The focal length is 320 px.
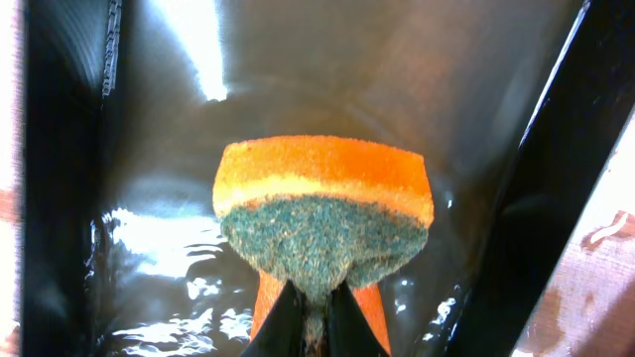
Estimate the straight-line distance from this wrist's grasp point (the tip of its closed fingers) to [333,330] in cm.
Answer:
2.8

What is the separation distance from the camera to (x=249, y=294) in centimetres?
15.5

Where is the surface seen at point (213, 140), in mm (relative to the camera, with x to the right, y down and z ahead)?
(-44, -16, 136)

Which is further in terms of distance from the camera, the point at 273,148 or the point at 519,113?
the point at 519,113

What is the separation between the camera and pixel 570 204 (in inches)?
4.38

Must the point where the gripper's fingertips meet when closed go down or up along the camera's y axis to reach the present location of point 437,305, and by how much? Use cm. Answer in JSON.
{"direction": "down", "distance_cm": 2.9}

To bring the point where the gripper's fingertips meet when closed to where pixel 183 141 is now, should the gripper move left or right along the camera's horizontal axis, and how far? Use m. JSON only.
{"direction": "left", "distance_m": 0.056}

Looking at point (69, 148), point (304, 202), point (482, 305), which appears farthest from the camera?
point (482, 305)

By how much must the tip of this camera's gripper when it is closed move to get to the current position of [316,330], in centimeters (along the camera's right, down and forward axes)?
(0.1, 0.3, -1.7)

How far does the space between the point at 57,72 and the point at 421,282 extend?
0.550ft

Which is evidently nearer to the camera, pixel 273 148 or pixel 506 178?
pixel 273 148

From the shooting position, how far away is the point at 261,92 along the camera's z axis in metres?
0.131

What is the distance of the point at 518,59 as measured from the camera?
0.130m

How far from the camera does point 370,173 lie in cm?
7.5

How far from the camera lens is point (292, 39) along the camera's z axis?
0.415 feet

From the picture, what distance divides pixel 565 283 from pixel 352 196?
0.157 metres

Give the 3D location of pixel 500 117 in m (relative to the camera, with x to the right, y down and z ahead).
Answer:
(0.077, -0.026, 0.136)

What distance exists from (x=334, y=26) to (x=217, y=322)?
0.146 meters

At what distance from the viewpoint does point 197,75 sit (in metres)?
0.129

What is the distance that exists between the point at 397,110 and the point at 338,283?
0.265 feet

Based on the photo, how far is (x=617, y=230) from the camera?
15.6cm

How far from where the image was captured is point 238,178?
0.077m

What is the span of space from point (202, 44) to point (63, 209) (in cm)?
8.3

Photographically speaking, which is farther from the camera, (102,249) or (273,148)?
(102,249)

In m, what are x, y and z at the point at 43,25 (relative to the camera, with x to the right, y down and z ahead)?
(-0.083, -0.047, 0.097)

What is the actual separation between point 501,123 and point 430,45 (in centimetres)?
4.6

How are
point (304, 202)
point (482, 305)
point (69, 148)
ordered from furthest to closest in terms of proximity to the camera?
point (482, 305)
point (69, 148)
point (304, 202)
